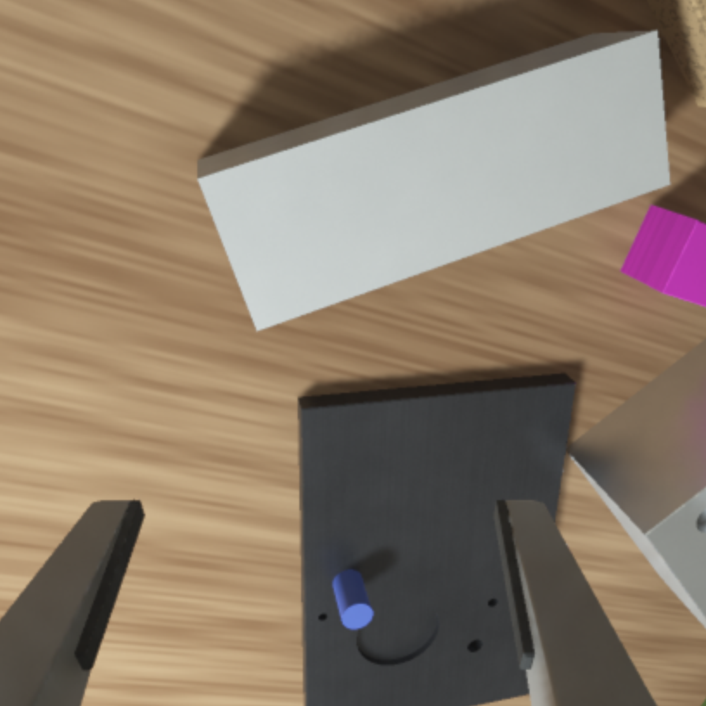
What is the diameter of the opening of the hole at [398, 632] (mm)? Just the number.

38

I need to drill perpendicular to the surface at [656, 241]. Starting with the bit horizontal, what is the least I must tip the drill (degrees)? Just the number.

0

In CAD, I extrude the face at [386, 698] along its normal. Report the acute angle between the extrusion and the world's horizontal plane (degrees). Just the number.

90

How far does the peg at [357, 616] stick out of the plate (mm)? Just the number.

19

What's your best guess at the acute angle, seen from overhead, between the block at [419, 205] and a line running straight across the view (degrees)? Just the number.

17

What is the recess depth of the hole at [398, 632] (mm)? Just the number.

3

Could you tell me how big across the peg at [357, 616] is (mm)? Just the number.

12

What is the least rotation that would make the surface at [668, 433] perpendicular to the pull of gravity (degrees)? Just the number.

90

